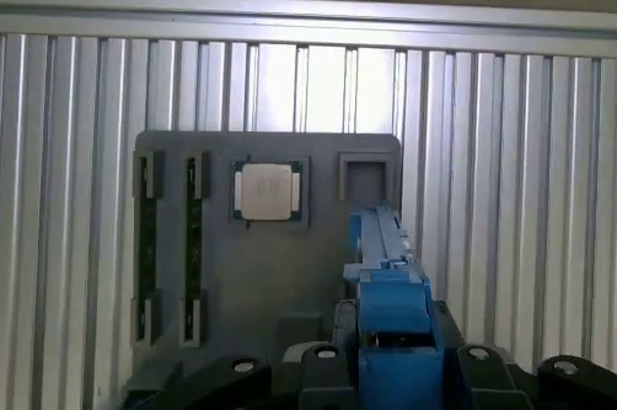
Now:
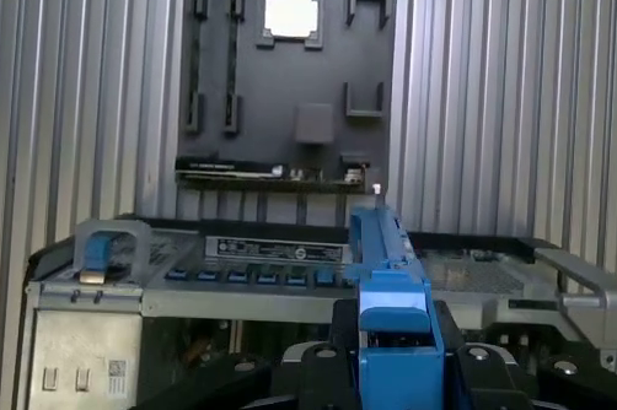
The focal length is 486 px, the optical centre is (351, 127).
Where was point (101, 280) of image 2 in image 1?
out of view
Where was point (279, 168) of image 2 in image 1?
out of view
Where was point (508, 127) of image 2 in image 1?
[552, 315]
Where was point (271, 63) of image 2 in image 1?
[244, 251]
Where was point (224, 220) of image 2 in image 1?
out of view
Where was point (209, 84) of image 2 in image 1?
[167, 283]
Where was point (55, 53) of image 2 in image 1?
out of view
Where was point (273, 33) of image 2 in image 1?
[245, 217]
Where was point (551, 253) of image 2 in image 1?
out of view
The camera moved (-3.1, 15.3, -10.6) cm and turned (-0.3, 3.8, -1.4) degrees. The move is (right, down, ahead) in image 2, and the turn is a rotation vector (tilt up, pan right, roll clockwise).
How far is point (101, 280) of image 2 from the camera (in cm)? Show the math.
In image 1: out of view, so can't triangulate
Estimated depth ~ 30.6 cm
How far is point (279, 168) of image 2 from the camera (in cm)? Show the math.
In image 1: out of view, so can't triangulate
Estimated depth ~ 40.4 cm
